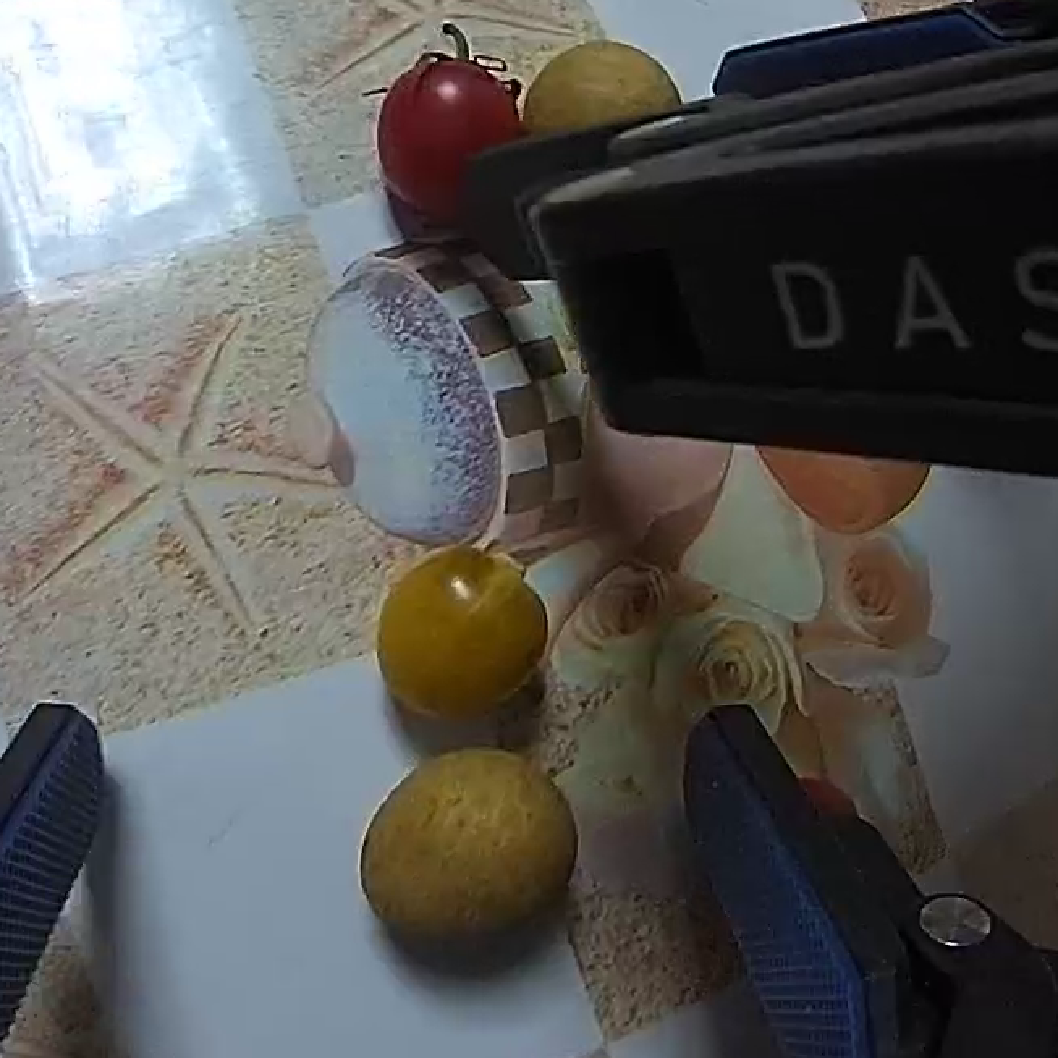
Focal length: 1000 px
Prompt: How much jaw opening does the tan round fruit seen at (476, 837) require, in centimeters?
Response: 2.6 centimeters

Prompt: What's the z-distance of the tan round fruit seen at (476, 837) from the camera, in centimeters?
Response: 10.9 centimeters

